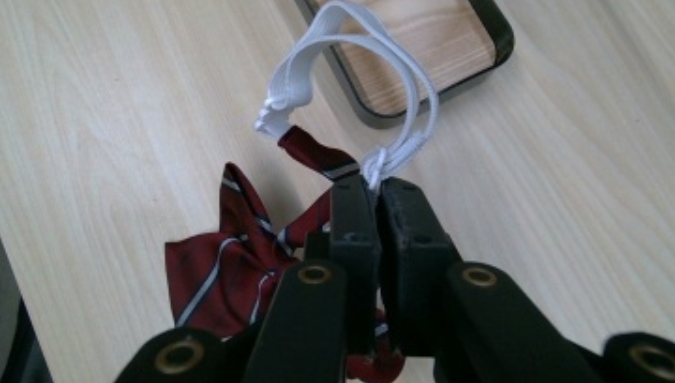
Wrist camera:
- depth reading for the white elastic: 0.250 m
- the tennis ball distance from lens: No tennis ball visible
